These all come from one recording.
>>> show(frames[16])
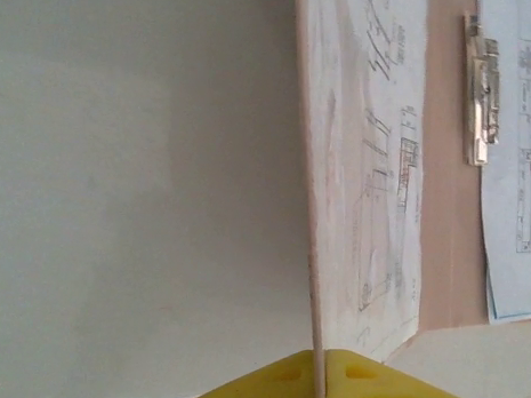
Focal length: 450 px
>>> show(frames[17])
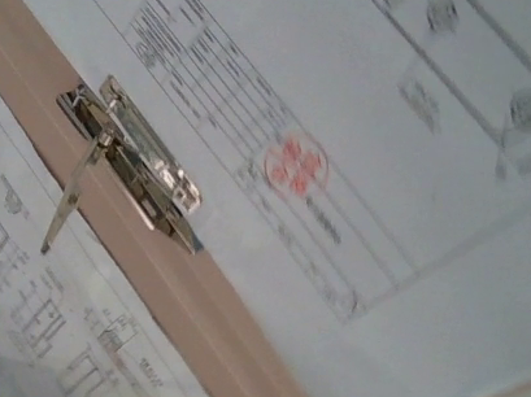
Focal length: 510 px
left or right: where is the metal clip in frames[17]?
left
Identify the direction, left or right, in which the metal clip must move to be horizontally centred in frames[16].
left
